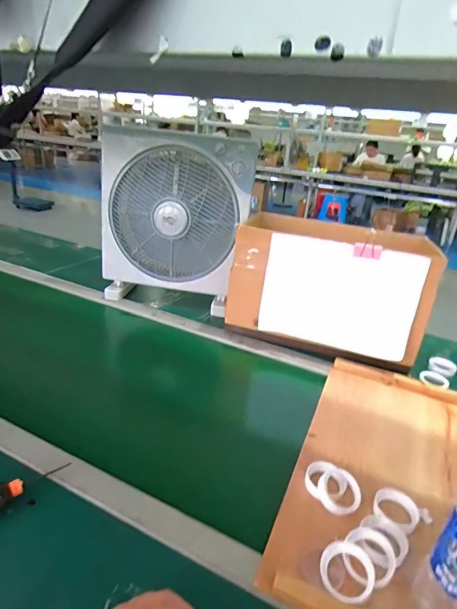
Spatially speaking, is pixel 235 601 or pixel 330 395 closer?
pixel 235 601

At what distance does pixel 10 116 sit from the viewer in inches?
11.78

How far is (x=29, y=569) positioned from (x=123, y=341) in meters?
0.688

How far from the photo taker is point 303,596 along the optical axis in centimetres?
38.0

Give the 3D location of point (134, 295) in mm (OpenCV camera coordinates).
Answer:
(-266, -26, 1062)

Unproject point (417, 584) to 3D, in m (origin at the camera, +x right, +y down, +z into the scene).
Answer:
(0.202, 0.299, 0.404)

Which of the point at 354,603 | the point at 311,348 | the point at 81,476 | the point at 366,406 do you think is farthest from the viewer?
the point at 311,348

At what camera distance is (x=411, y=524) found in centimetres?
47.4

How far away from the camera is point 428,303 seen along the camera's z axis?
730 mm

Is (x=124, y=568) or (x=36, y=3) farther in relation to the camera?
(x=124, y=568)

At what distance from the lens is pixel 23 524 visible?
1.458 ft

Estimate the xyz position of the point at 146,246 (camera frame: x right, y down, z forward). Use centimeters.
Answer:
(-21.3, -15.2, 98.1)

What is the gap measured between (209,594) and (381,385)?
0.516 meters

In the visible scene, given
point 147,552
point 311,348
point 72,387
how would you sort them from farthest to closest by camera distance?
point 72,387 → point 311,348 → point 147,552

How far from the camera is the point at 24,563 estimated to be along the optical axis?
0.407 meters

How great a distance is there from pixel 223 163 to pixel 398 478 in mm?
734

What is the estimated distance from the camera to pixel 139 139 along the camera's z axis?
3.065 feet

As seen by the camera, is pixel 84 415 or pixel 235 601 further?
pixel 84 415

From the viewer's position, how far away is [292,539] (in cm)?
44.2

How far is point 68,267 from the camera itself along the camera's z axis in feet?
3.964

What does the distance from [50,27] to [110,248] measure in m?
0.769

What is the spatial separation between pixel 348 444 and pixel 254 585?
27.3 cm

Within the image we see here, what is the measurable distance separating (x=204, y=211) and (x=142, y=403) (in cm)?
59.2
